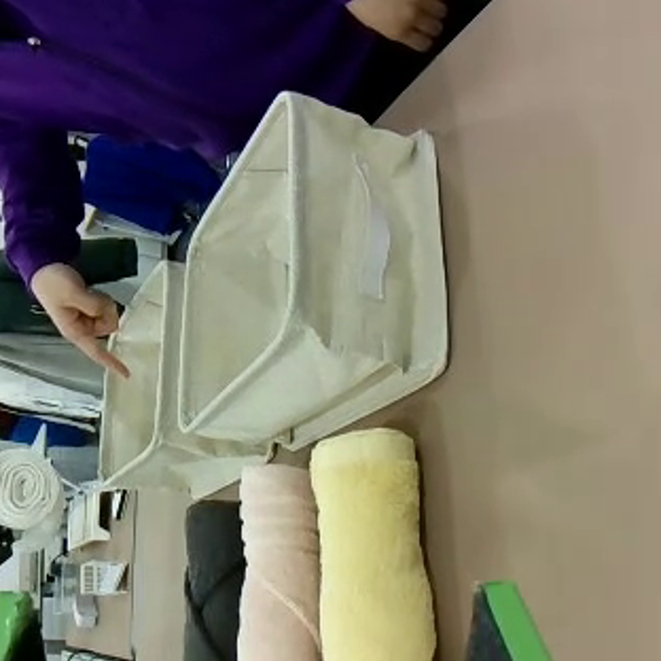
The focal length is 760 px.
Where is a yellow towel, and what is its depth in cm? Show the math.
Pixel: (378, 621)
Endpoints: (321, 582), (427, 579)
Apparent size = sqrt((427 - 321)^2 + (582 - 579)^2) = 106 px
True size: about 7.5 cm
Depth = focal length * true size / apparent size = 760 * 7.5 / 106 = 53.8 cm
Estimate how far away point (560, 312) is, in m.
0.450
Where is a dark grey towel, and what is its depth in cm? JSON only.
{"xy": [212, 590], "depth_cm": 77.0}
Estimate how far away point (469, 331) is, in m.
0.532
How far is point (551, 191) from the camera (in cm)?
46.5
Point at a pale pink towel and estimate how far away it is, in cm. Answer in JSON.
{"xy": [278, 611], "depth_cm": 64.0}
